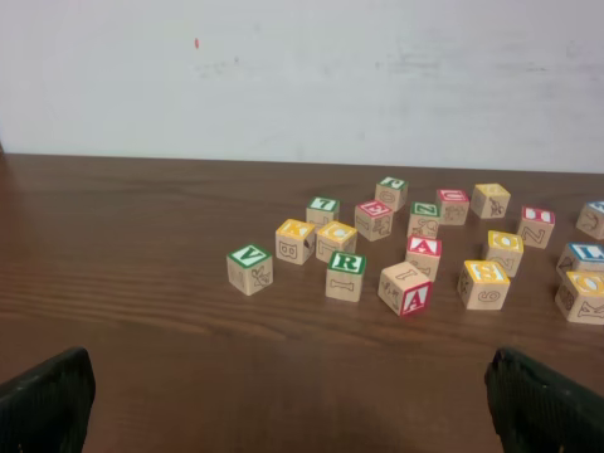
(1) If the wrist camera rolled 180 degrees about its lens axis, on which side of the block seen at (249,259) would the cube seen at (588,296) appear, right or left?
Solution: left
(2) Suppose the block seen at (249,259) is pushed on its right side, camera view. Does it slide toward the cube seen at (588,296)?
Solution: no
